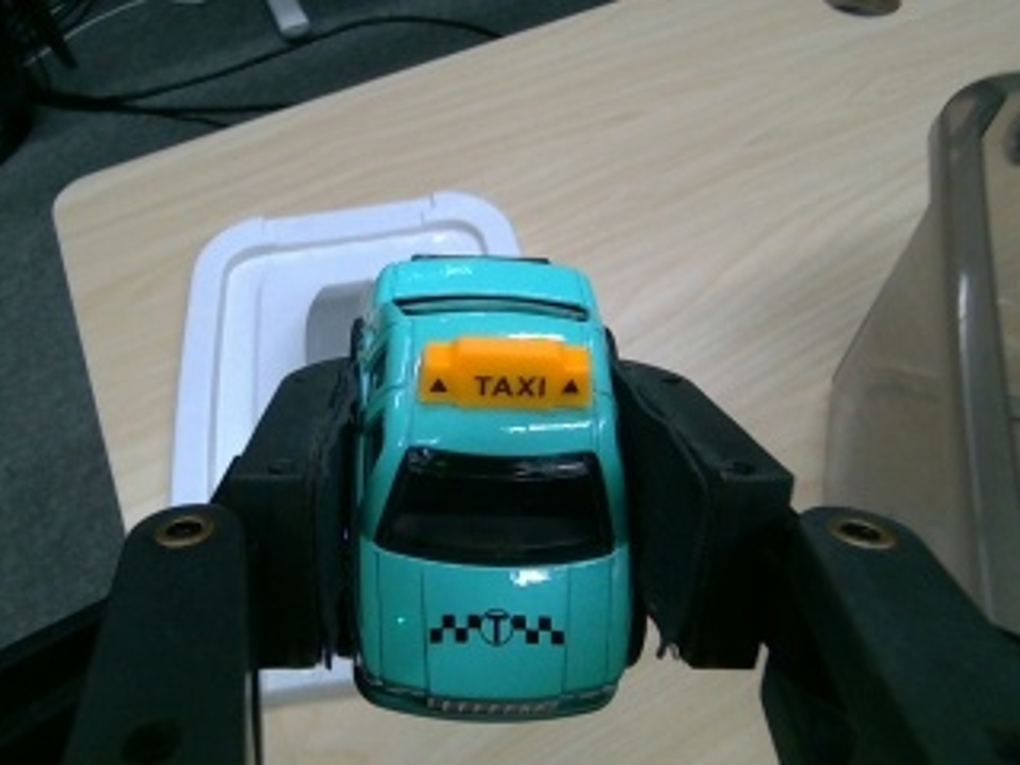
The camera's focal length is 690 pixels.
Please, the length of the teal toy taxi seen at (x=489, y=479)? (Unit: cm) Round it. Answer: 7 cm
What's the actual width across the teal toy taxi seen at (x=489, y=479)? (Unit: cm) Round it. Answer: 3 cm
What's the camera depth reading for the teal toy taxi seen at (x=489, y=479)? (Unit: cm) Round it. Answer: 9 cm
